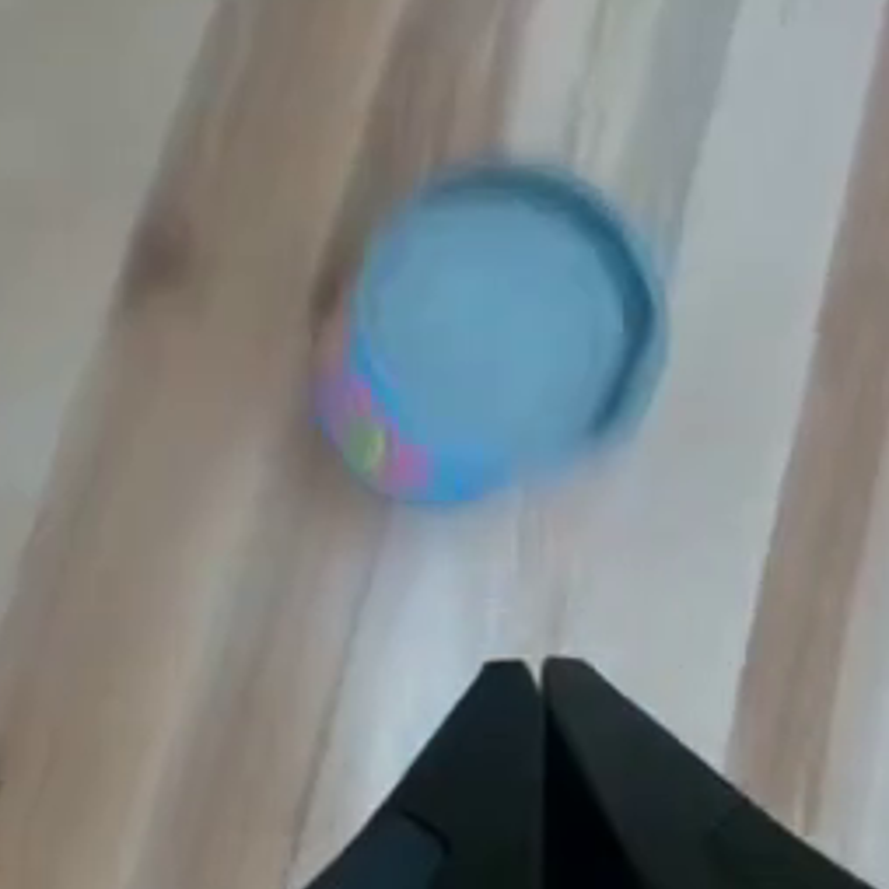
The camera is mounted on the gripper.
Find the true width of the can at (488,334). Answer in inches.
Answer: 2.5 in
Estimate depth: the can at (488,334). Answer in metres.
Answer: 0.225 m
